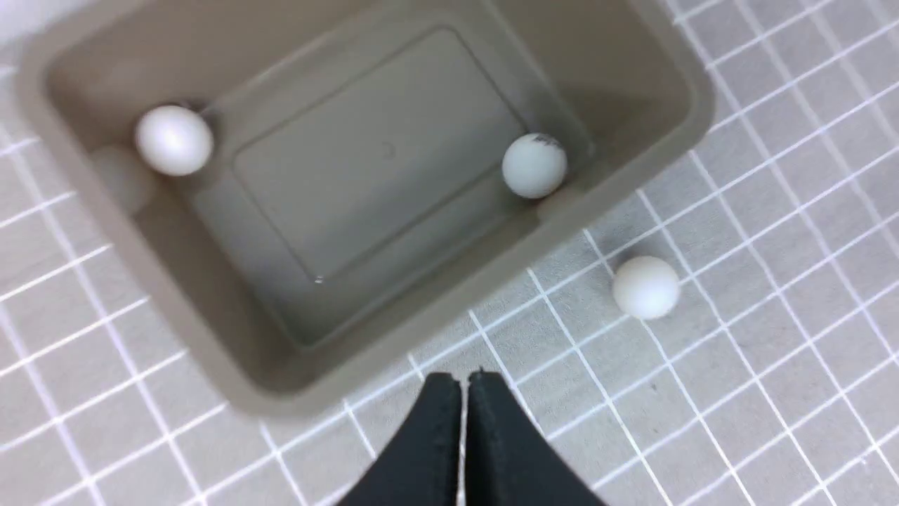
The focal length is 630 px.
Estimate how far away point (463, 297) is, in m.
0.32
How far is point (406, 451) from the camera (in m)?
0.09
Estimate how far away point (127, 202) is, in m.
0.31
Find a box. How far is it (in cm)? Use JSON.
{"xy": [142, 253], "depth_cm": 29.5}
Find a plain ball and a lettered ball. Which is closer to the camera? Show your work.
Plain ball: at (173, 140), depth ≈ 36.0 cm
Lettered ball: at (534, 164), depth ≈ 39.9 cm
Depths: 36.0 < 39.9
Answer: plain ball
